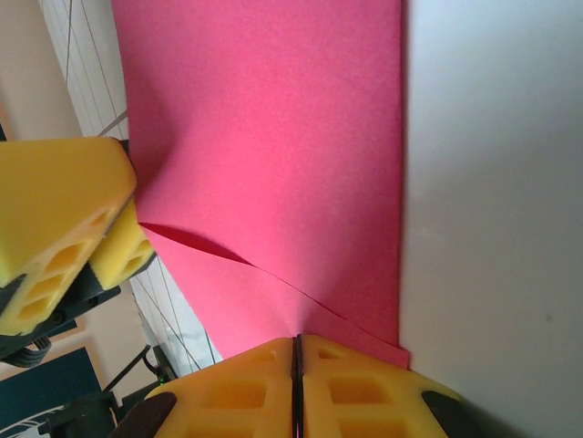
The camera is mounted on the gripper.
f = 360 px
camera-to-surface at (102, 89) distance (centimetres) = 28.9
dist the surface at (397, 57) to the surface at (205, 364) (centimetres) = 25.7
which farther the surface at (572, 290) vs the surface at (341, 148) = surface at (341, 148)
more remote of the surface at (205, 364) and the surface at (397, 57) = surface at (205, 364)
